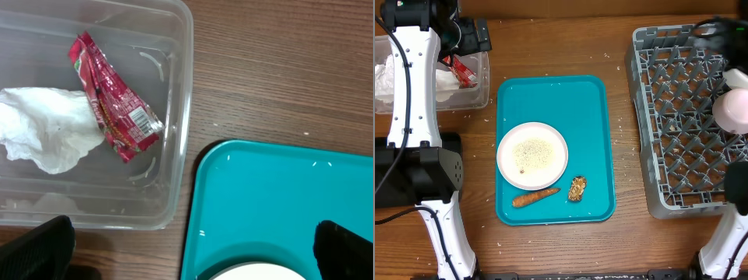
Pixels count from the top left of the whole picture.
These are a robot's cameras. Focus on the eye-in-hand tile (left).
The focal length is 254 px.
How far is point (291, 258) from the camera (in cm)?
32.8
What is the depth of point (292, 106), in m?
0.321
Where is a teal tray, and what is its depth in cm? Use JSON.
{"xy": [311, 195], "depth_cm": 32.7}
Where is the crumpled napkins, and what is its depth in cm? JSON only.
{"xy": [40, 132], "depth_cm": 24.3}
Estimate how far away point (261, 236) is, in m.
0.321
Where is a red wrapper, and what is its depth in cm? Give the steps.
Position in the image: (113, 96)
Opposite edges: (70, 50), (147, 147)
Size in the image = √((147 − 70)² + (147 − 50)²) = 124 px
Real size ≈ 13.1 cm
Depth = focal length × real size ÷ size in the image = 254 × 13.1 ÷ 124 = 26.8 cm
